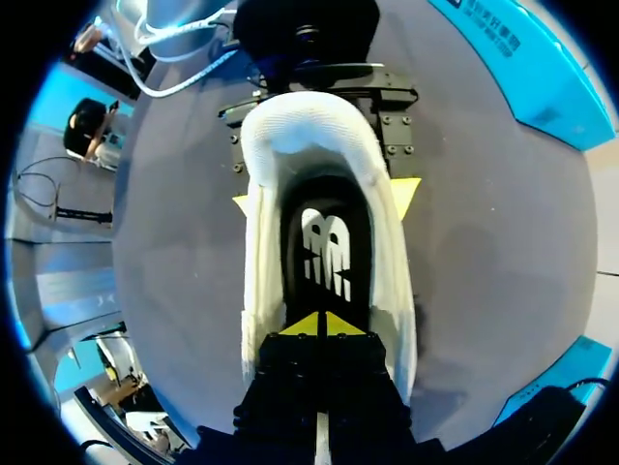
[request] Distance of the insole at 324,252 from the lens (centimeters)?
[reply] 12.2 centimeters.
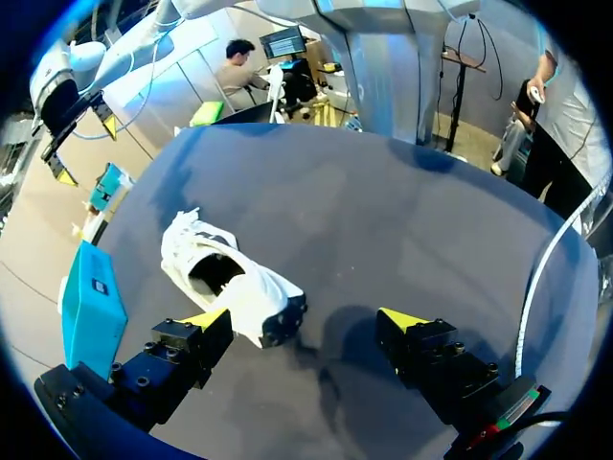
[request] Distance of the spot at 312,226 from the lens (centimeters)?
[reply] 29.7 centimeters.
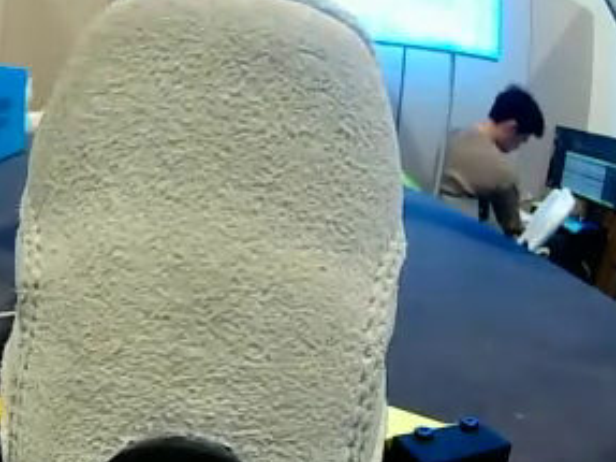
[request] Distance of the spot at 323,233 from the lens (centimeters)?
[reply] 6.8 centimeters.
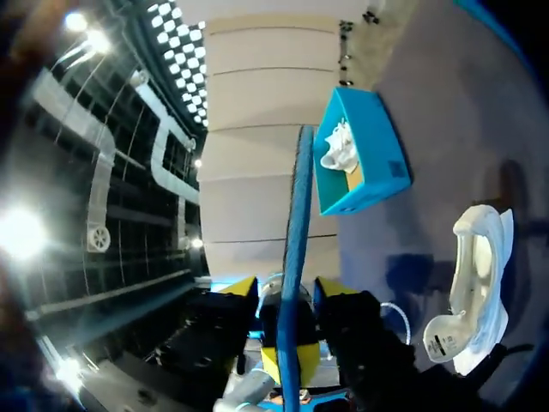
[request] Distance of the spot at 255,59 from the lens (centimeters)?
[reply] 165.4 centimeters.
